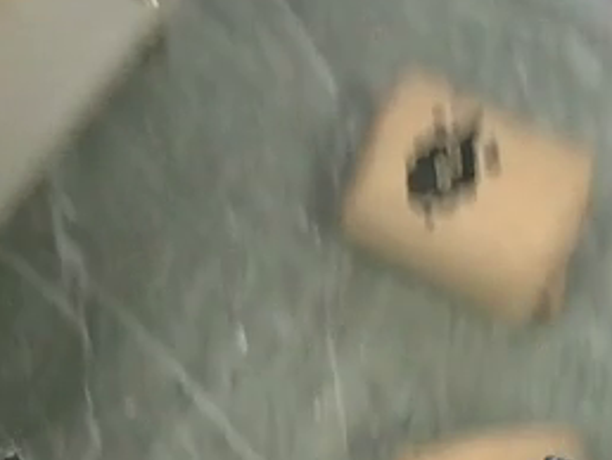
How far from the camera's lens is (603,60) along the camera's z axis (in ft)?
2.325

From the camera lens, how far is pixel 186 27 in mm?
681

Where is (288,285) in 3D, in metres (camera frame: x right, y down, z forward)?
(-0.011, 0.036, 0.581)

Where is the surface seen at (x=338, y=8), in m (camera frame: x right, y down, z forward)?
(0.024, -0.159, 0.707)

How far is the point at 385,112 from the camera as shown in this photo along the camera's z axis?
1.761 ft

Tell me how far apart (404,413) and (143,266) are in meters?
0.183

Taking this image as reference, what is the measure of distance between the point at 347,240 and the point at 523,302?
127mm

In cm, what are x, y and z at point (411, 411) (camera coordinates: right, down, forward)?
(6.3, 10.8, 54.4)

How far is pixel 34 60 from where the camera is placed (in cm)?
56.9

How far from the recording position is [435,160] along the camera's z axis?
523mm

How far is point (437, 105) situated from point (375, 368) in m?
0.157

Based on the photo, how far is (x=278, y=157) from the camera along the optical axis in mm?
631

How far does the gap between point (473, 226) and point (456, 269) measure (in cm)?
2.8

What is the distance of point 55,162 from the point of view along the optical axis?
611 millimetres

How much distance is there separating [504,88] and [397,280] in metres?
0.182

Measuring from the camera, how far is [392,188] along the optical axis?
0.524 metres

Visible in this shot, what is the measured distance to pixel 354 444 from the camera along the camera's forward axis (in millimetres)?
530

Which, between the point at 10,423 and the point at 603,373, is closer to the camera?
the point at 10,423

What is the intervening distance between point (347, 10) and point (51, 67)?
0.774 ft
